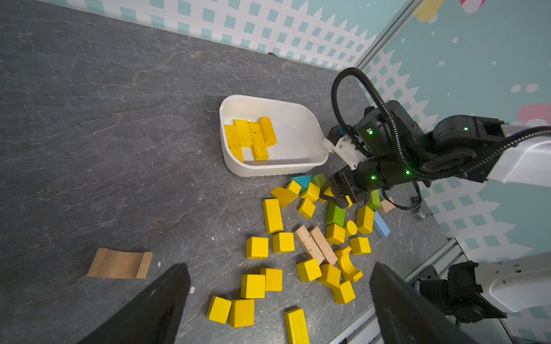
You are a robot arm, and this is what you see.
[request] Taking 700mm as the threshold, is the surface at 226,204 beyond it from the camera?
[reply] no
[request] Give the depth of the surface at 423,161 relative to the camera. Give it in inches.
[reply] about 10.7in
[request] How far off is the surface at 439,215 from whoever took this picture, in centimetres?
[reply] about 68.0cm
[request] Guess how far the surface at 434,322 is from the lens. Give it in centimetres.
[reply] about 6.1cm
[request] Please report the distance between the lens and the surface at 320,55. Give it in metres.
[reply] about 0.769m
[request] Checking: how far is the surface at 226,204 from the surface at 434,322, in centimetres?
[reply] about 33.2cm
